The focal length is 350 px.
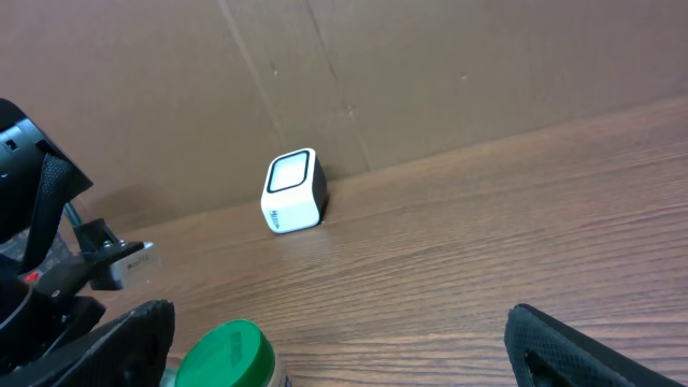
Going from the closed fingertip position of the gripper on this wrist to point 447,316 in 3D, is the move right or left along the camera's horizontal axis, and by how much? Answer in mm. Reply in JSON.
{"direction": "right", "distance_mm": 94}

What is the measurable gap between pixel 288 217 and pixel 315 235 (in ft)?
0.180

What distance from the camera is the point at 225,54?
606 mm

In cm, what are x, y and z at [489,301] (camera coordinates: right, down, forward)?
(13.0, 9.6, 30.4)

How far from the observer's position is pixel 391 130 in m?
0.607

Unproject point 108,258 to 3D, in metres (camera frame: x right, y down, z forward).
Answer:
(-0.180, 0.051, 0.268)

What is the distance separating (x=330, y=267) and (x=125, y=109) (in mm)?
578

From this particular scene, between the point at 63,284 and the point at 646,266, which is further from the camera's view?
the point at 646,266

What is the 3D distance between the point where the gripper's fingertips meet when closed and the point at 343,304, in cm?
28.5

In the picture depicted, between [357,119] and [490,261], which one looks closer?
[490,261]

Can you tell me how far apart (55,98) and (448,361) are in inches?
35.65

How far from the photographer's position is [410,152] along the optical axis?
0.619 m

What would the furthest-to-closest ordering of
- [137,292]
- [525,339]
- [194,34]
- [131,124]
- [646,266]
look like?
[131,124]
[194,34]
[137,292]
[646,266]
[525,339]

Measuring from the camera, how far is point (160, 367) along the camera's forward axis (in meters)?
0.091

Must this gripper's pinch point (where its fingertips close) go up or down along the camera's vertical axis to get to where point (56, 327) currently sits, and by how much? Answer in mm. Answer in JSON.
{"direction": "down", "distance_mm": 52}

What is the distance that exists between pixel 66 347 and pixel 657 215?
1.398 ft

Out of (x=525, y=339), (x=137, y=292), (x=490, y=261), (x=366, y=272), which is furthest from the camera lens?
(x=137, y=292)

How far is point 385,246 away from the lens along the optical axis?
43.0 centimetres

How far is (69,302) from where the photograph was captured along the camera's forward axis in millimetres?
237

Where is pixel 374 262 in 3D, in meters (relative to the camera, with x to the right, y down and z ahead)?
(0.040, 0.083, 0.410)

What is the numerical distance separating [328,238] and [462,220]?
184mm

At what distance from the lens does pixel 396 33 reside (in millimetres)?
528

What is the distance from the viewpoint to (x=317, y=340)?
0.337 metres

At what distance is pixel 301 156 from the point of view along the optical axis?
581 millimetres

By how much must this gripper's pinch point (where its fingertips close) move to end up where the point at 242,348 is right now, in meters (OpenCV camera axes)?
(-0.069, 0.075, 0.148)

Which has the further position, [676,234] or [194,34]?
[194,34]

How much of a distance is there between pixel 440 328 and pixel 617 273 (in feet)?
0.491
